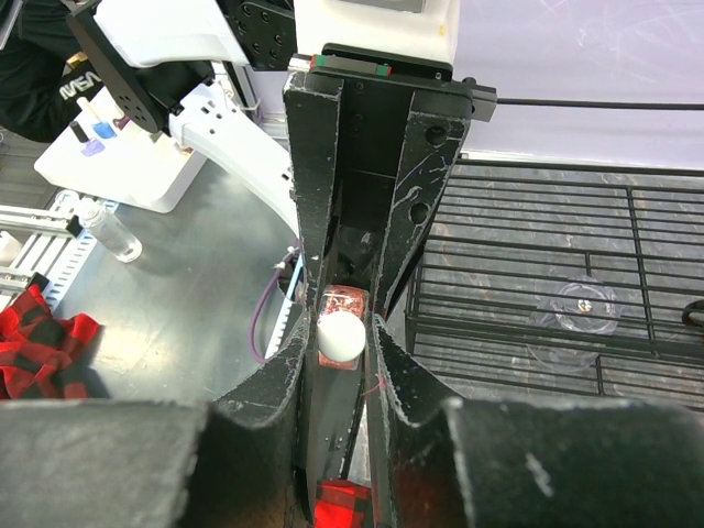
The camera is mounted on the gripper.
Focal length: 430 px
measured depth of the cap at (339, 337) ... 5.1 in
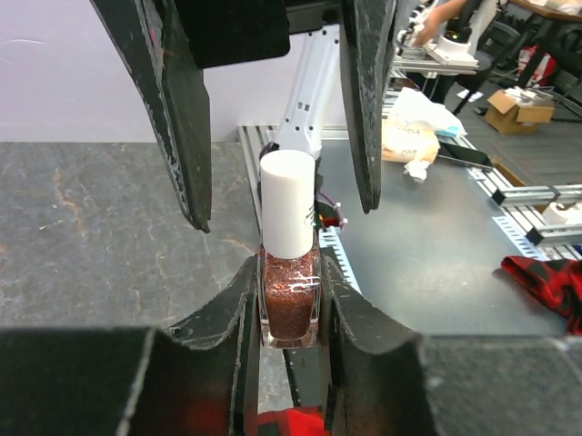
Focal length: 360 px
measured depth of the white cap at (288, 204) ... 3.9 in
